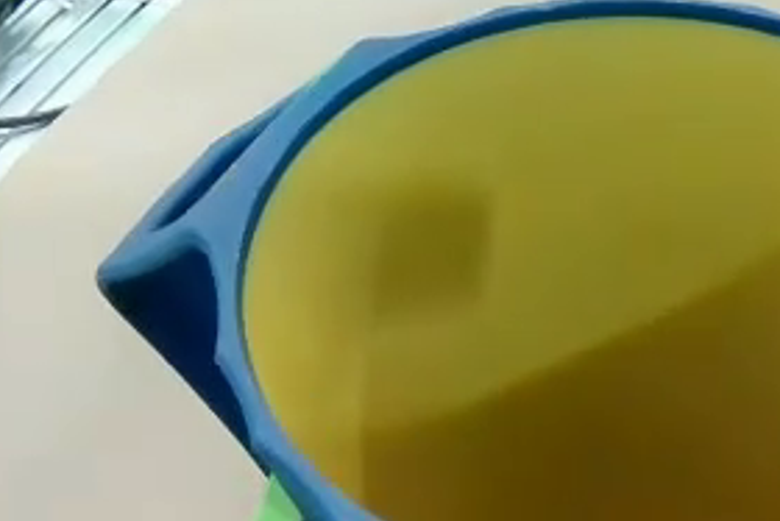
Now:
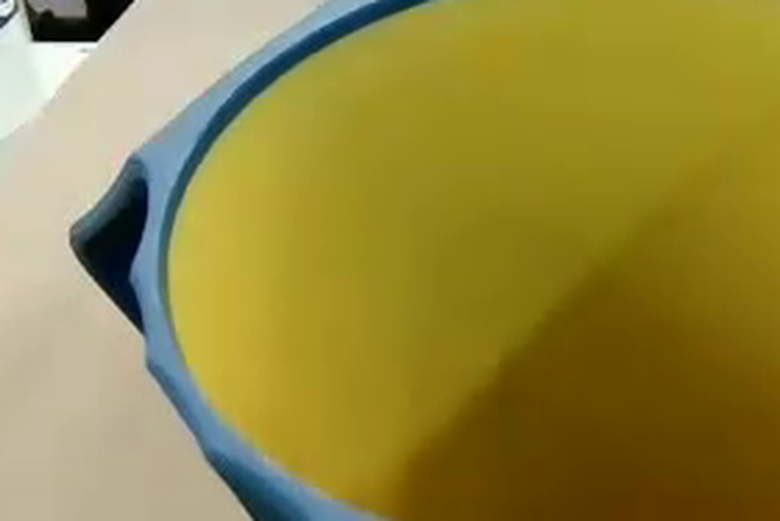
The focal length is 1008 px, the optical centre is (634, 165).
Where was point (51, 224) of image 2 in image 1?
[303, 42]
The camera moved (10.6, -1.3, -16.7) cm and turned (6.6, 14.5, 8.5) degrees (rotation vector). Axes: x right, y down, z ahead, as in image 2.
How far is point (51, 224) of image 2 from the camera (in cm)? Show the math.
Match in image 1: (303, 42)
Lens distortion: too large to triangulate
Depth by eye ~ 44.7 cm
